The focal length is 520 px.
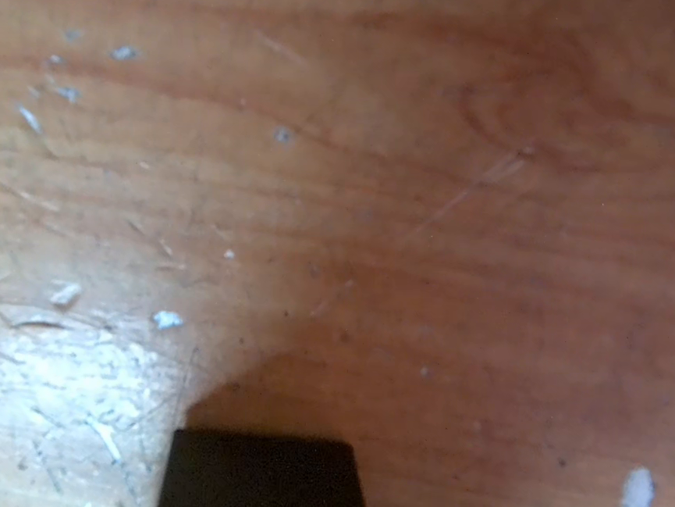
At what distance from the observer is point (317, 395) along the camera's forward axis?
93 millimetres

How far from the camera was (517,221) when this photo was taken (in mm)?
86

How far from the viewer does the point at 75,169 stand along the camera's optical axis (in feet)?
0.255

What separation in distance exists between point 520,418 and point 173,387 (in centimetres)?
6.1

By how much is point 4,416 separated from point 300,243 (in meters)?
0.064

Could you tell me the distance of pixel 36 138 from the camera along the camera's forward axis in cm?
7.6

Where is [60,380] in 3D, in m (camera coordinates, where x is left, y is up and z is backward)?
(0.051, -0.021, -0.088)

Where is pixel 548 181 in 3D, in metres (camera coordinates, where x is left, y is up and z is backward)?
(-0.031, 0.010, -0.085)

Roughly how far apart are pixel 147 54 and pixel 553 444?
9.1 cm

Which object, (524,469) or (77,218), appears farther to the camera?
(524,469)

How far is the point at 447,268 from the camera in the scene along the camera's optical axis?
0.287 feet

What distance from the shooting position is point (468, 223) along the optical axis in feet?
0.281

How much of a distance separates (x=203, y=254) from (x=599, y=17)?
0.213 feet

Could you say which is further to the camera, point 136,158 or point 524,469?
point 524,469

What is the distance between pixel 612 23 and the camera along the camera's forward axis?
0.258 ft

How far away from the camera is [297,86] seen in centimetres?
7.7

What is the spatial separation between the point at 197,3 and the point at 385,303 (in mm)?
52

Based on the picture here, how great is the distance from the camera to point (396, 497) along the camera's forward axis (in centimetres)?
10.0

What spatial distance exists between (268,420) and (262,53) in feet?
0.191

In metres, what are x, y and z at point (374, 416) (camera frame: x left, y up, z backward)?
(-0.006, -0.027, -0.095)
